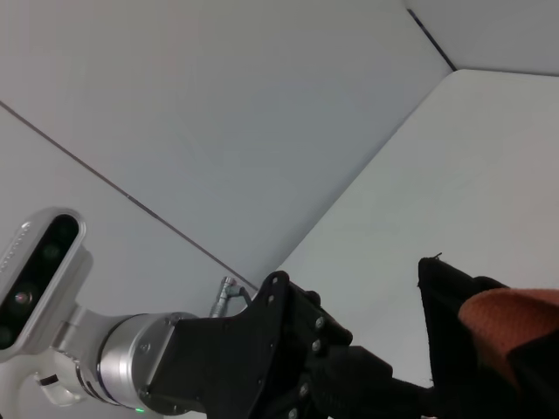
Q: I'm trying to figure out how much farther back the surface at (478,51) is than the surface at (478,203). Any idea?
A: 0.115 meters.
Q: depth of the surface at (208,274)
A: 0.719 meters.
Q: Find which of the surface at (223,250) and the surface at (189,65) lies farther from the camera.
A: The surface at (223,250).
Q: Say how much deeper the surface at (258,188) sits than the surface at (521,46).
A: 0.136 meters.
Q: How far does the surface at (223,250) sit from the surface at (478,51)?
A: 0.405 meters.
